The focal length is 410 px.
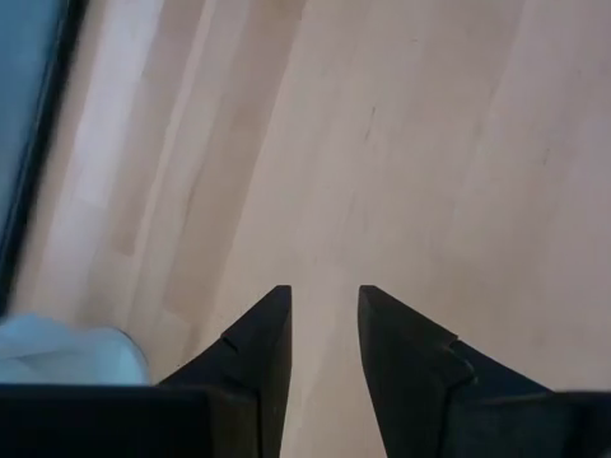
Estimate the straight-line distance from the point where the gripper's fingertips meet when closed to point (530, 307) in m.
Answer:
0.170

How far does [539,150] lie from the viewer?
0.770 ft

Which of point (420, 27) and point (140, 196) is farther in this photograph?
point (140, 196)

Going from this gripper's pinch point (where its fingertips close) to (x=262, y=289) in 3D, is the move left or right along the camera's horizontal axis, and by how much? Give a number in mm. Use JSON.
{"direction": "left", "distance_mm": 36}

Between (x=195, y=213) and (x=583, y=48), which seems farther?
(x=195, y=213)

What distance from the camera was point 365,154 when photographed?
10.78 inches

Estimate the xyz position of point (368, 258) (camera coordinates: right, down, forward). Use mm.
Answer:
(40, 19, 267)

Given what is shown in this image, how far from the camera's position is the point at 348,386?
0.265 metres

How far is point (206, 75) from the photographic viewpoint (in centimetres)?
33.1

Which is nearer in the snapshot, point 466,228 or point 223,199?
point 466,228

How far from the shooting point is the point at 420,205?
0.844 ft

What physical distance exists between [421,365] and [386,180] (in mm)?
210

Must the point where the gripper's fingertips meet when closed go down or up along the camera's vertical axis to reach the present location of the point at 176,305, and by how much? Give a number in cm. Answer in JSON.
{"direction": "down", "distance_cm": 4.1}

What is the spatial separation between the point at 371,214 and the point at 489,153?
77 millimetres

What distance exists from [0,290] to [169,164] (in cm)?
23.6

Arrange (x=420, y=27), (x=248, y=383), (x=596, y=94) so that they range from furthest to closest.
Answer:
(x=420, y=27) > (x=596, y=94) > (x=248, y=383)

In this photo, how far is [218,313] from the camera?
12.13 inches

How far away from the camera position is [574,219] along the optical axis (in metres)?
0.226

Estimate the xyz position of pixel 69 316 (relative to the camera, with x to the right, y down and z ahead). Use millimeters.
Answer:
(-220, 81, 370)

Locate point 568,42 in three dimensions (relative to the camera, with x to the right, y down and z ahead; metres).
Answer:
(0.144, -0.103, 0.234)

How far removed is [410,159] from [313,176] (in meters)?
0.065

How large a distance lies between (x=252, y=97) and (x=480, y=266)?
0.652ft

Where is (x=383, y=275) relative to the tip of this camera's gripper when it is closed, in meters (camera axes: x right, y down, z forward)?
(0.044, 0.009, 0.153)

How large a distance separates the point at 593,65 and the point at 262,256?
22.5cm

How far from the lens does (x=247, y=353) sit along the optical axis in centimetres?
6.7

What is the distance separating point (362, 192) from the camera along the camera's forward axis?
0.273 m

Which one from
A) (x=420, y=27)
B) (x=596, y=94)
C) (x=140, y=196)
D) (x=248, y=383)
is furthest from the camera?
(x=140, y=196)
